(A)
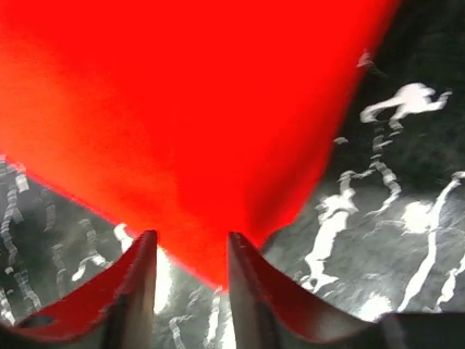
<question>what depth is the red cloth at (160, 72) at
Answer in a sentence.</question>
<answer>The depth of the red cloth at (160, 72) is 16.3cm.</answer>
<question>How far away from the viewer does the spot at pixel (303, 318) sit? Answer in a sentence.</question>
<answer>The camera sees the spot at pixel (303, 318) at a depth of 7.6cm.</answer>
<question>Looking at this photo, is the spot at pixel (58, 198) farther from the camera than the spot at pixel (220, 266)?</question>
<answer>Yep</answer>
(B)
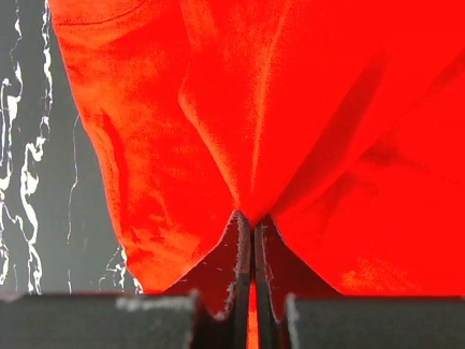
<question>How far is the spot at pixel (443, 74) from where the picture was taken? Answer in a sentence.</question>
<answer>Along the camera's viewing axis, the spot at pixel (443, 74) is 15.5cm out.</answer>
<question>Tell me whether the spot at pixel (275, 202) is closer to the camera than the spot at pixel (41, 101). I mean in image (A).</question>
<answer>Yep</answer>
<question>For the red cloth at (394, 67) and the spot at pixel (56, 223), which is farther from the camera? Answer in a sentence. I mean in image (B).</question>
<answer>Out of the red cloth at (394, 67) and the spot at pixel (56, 223), the one further from the camera is the spot at pixel (56, 223).</answer>
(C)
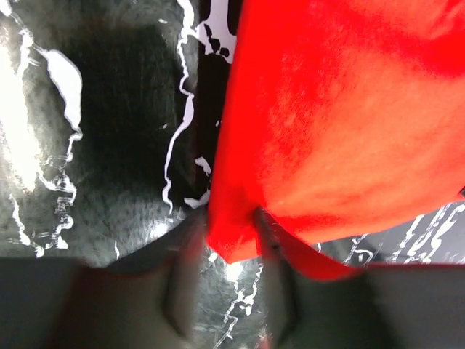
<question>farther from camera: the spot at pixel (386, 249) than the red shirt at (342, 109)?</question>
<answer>Yep</answer>
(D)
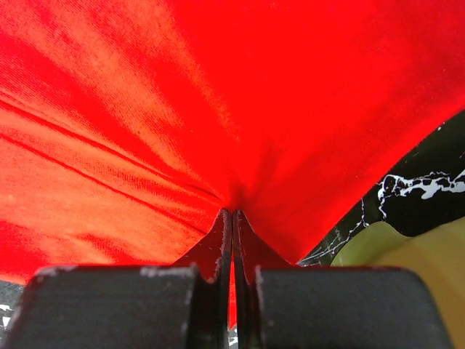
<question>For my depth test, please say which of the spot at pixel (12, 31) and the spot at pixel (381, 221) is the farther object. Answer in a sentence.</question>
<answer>Comparing how far the spot at pixel (12, 31) and the spot at pixel (381, 221) are from the camera, the farther is the spot at pixel (381, 221).</answer>
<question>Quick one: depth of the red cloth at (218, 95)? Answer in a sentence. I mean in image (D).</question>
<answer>The red cloth at (218, 95) has a depth from the camera of 11.8cm.</answer>
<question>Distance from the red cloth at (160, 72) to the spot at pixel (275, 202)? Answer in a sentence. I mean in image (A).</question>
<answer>In the real scene, the spot at pixel (275, 202) and the red cloth at (160, 72) are separated by 6.8cm, point to point.</answer>
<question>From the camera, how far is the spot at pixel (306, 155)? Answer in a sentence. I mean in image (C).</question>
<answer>The camera depth at the spot at pixel (306, 155) is 14.5cm.</answer>
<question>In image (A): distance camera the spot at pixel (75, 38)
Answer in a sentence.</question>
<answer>Relative to the camera, the spot at pixel (75, 38) sits at a depth of 17.0cm.</answer>
